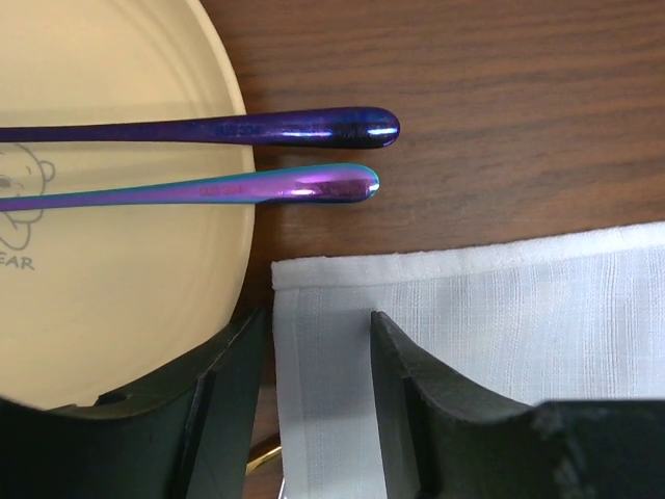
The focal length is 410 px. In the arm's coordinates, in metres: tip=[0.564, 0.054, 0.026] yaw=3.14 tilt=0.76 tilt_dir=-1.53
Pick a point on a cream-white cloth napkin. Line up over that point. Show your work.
Cream-white cloth napkin: at (553, 317)
Spot straight below the gripper: (318, 316)
Error right in the picture ≈ 0.090 m
Error up in the picture ≈ 0.000 m
Picture right, in the arm's axes = (cos(yaw), sin(yaw)) = (cos(3.14), sin(3.14)) = (-1.000, 0.002)
Picture up, in the arm's axes = (-sin(yaw), cos(yaw)) = (-0.002, -1.000)
Move = error right × picture right + error up × picture up = 0.090 × (-1.000, 0.002) + 0.000 × (-0.002, -1.000) = (-0.090, 0.000) m
Goal = tip + move = (0.564, 0.054) + (-0.090, 0.000) = (0.474, 0.054) m
Distance to move = √((-0.090)² + 0.000²) = 0.090 m
Lined up to begin with (within 0.02 m)? 0.090 ≥ 0.02, so no
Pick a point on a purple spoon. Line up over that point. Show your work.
Purple spoon: at (336, 127)
Spot straight below the gripper: (318, 316)
Error right in the picture ≈ 0.007 m
Error up in the picture ≈ 0.063 m
Picture right, in the arm's axes = (cos(yaw), sin(yaw)) = (cos(3.14), sin(3.14)) = (-1.000, 0.002)
Picture up, in the arm's axes = (-sin(yaw), cos(yaw)) = (-0.002, -1.000)
Move = error right × picture right + error up × picture up = 0.007 × (-1.000, 0.002) + 0.063 × (-0.002, -1.000) = (-0.007, -0.063) m
Goal = tip + move = (0.564, 0.054) + (-0.007, -0.063) = (0.557, -0.009) m
Distance to move = √((-0.007)² + (-0.063)²) = 0.063 m
Lined up to begin with (within 0.02 m)? 0.063 ≥ 0.02, so no
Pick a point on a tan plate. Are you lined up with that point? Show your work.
Tan plate: at (111, 290)
Spot straight below the gripper: (318, 316)
Error right in the picture ≈ -0.076 m
Error up in the picture ≈ 0.011 m
Picture right, in the arm's axes = (cos(yaw), sin(yaw)) = (cos(3.14), sin(3.14)) = (-1.000, 0.002)
Picture up, in the arm's axes = (-sin(yaw), cos(yaw)) = (-0.002, -1.000)
Move = error right × picture right + error up × picture up = -0.076 × (-1.000, 0.002) + 0.011 × (-0.002, -1.000) = (0.076, -0.011) m
Goal = tip + move = (0.564, 0.054) + (0.076, -0.011) = (0.640, 0.043) m
Distance to move = √(0.076² + (-0.011)²) = 0.077 m
Lined up (within 0.02 m)? 0.077 ≥ 0.02, so no
